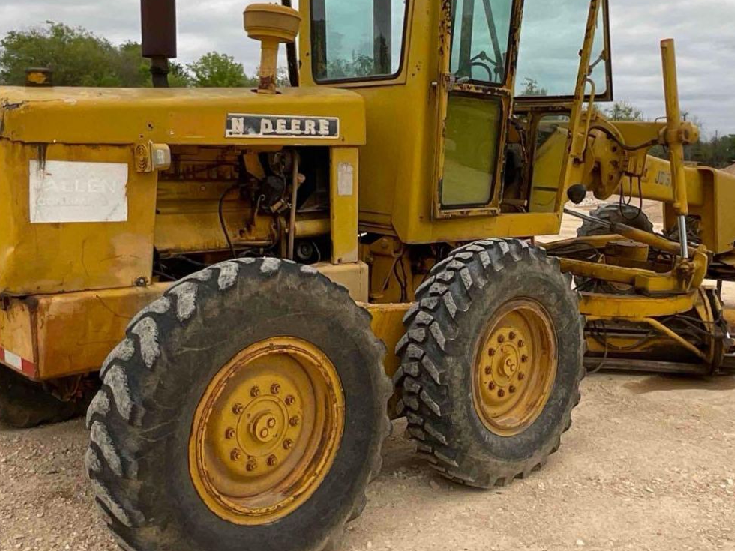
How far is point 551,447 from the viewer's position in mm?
3959

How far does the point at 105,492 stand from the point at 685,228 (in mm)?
4265

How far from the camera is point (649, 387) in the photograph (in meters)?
5.55

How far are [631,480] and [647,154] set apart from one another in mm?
2602

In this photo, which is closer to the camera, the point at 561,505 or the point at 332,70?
the point at 561,505

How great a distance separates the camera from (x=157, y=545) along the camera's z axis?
261 cm

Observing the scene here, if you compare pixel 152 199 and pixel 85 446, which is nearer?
pixel 152 199

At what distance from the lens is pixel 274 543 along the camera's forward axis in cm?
291

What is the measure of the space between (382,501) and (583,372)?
1264 mm

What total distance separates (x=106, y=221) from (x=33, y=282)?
33cm

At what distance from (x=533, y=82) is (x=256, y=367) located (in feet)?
9.04

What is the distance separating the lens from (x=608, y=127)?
547 centimetres

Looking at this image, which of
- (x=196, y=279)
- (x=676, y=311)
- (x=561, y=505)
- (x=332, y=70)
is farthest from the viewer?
(x=676, y=311)

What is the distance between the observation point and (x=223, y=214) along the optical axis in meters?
3.57

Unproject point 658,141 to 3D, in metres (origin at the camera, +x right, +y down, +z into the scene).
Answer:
(1.96, -0.91, 5.52)

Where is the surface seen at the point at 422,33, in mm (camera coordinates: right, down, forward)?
(256, -1127, 3766)

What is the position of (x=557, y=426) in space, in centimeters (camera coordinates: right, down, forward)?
(92, 73, 399)

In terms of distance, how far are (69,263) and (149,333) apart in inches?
22.1

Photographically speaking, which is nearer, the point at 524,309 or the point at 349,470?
the point at 349,470

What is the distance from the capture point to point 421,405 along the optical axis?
11.6 feet

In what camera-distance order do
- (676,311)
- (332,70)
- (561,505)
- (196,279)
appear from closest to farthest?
1. (196,279)
2. (561,505)
3. (332,70)
4. (676,311)

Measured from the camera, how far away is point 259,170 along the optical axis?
3621 millimetres

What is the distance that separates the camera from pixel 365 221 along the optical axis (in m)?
4.14
